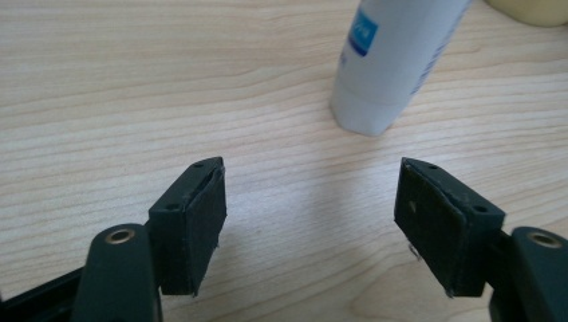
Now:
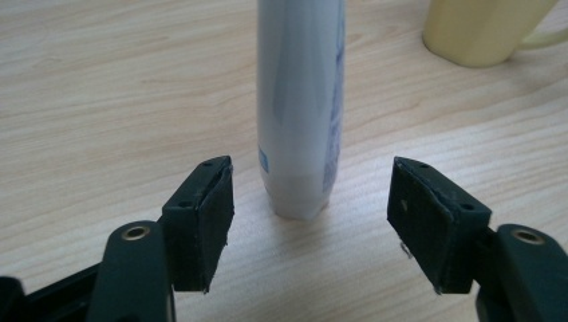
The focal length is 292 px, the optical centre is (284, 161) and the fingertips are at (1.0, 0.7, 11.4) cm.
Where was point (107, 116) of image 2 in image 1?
[147, 11]
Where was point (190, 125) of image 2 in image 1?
[241, 33]
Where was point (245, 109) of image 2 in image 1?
[301, 28]
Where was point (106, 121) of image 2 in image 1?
[146, 16]
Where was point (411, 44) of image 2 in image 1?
out of view
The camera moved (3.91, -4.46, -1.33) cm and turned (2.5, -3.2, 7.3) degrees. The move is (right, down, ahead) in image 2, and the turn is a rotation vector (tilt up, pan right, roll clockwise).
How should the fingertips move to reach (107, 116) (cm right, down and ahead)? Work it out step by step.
Same point in image 1: (147, 11)
Lens distortion: small
Without the rotation = (147, 11) rotated by (-2.5, 3.2, -7.3) degrees = (153, 47)
Shift in y = 47 - 116 = -69 px
Pixels from centre = 47 - 161 = -114 px
Depth = (focal length · move down - pixels from centre · move ahead) / shift = (292 · (-4.46) - (-114) · (-1.33)) / (-69) = (-1302.32 - 151.62) / (-69) = -1453.94 / (-69) = 21.1 cm
Right of the camera = (x - centre x) · depth / focal length = (107 - 284) · 21.1 / 292 = -12.8 cm
Down from the camera = (y - centre y) · depth / focal length = (116 - 161) · 21.1 / 292 = -3.3 cm
From the fingertips = (right, down, depth) - fingertips = (-12.8, -3.3, 21.1) - (1.0, 0.7, 11.4) = (-13.8, -4.0, 9.7) cm
Would closing now pinch that exact spot? no
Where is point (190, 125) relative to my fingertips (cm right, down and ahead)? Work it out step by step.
Same point in image 1: (241, 33)
Lens distortion: small
Without the rotation = (241, 33) rotated by (-2.5, 3.2, -7.3) degrees = (243, 54)
Shift in y = 54 - 125 = -71 px
Pixels from centre = 54 - 161 = -107 px
Depth = (focal length · move down - pixels from centre · move ahead) / shift = (292 · (-4.46) - (-107) · (-1.33)) / (-71) = (-1302.32 - 142.31) / (-71) = -1444.63 / (-71) = 20.3 cm
Right of the camera = (x - centre x) · depth / focal length = (190 - 284) · 20.3 / 292 = -6.5 cm
Down from the camera = (y - centre y) · depth / focal length = (125 - 161) · 20.3 / 292 = -2.5 cm
From the fingertips = (right, down, depth) - fingertips = (-6.5, -2.5, 20.3) - (1.0, 0.7, 11.4) = (-7.5, -3.2, 8.9) cm
Would closing now pinch that exact spot? no
